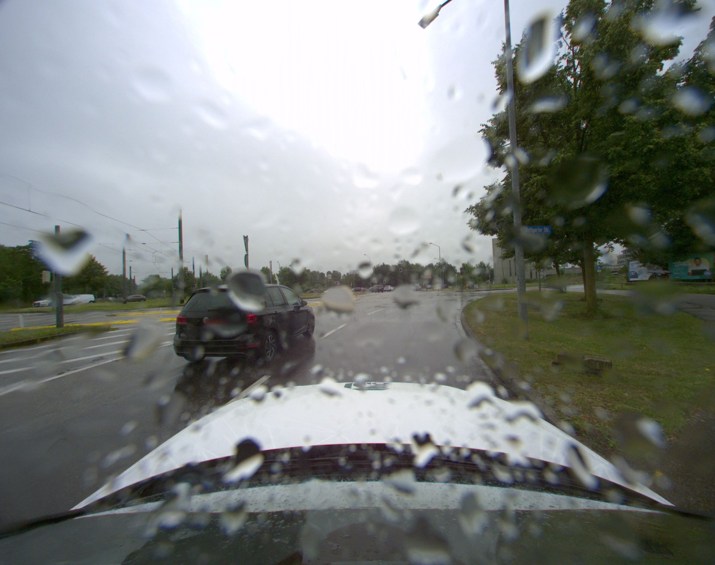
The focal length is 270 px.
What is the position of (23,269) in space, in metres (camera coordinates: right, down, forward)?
(-71.59, -2.48, 56.40)

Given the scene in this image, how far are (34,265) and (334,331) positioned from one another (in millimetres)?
84859

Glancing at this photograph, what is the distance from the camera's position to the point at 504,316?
1055cm

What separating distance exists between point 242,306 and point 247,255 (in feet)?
26.2

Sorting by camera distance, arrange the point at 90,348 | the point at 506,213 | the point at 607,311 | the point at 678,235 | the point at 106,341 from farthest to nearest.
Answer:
the point at 678,235 → the point at 607,311 → the point at 506,213 → the point at 106,341 → the point at 90,348

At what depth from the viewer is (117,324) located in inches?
458

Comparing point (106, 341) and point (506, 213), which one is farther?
point (506, 213)

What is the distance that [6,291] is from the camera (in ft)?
155

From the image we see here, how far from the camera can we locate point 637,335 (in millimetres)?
6600

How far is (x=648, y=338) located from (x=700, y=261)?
117ft

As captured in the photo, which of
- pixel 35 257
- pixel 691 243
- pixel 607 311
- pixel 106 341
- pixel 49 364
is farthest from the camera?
pixel 35 257

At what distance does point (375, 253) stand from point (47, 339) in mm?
31363

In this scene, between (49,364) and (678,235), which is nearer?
(49,364)

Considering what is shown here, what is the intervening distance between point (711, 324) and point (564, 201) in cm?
512

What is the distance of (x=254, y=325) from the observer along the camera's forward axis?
4.62 metres

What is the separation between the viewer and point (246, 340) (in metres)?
4.56

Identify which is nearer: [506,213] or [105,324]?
[506,213]

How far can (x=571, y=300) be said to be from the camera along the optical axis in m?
17.7

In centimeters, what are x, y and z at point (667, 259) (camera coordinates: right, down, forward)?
(3393, -236, 2974)

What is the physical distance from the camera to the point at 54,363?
5.40 meters

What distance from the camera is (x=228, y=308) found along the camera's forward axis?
461cm

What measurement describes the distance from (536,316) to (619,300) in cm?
1027

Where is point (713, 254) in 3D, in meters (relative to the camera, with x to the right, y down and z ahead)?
(34.87, -2.61, 26.58)
